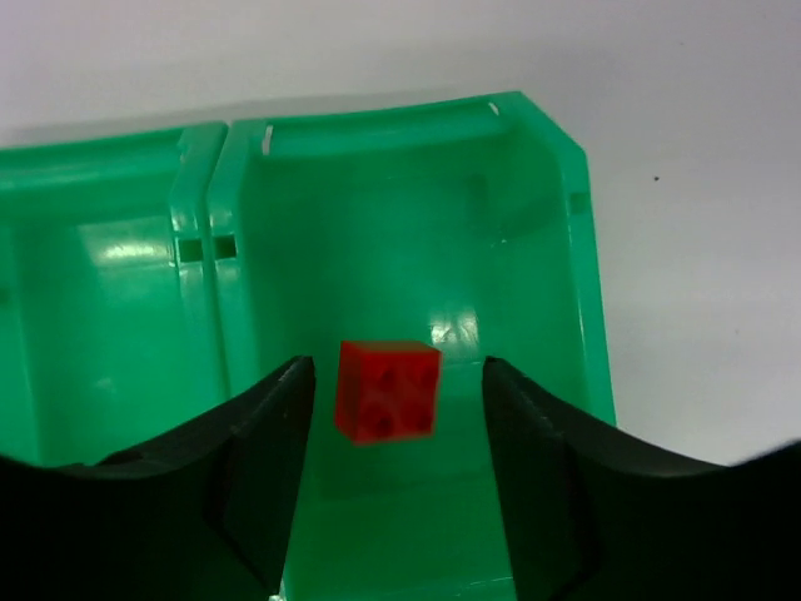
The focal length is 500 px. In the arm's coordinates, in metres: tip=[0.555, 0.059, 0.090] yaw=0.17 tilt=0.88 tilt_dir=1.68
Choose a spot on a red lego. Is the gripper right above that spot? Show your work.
Red lego: at (388, 385)
Where the gripper would land: (392, 359)
Error right in the picture ≈ -0.001 m
Error up in the picture ≈ -0.008 m
Picture right, in the arm's axes = (cos(yaw), sin(yaw)) = (cos(0.17), sin(0.17)) = (0.986, 0.169)
Picture up, in the arm's axes = (-sin(yaw), cos(yaw)) = (-0.169, 0.986)
Move = error right × picture right + error up × picture up = -0.001 × (0.986, 0.169) + (-0.008) × (-0.169, 0.986) = (0.000, -0.008) m
Goal = tip + move = (0.555, 0.059) + (0.000, -0.008) = (0.555, 0.051) m
Length of the move = √(0.000² + (-0.008)²) = 0.008 m
Lined up (within 0.02 m)? 0.008 < 0.02, so yes
